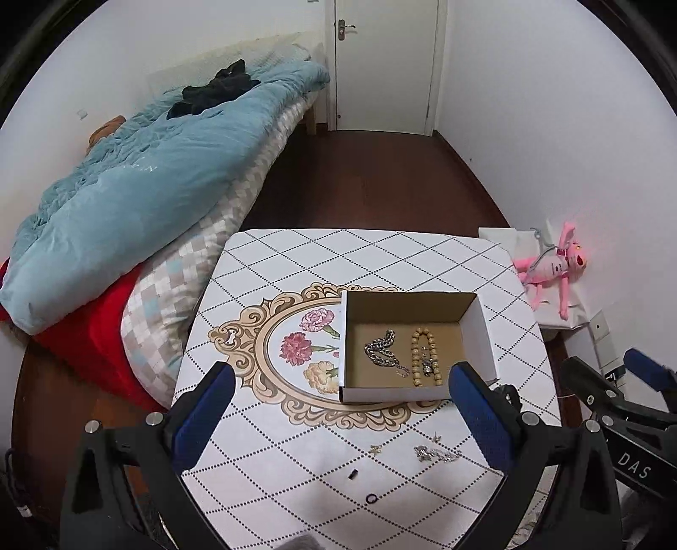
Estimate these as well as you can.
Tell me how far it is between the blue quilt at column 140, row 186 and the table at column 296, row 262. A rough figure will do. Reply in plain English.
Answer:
My estimate is 329 mm.
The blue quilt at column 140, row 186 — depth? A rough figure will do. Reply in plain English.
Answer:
Approximately 333 mm.
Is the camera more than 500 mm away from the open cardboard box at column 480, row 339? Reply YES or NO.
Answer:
NO
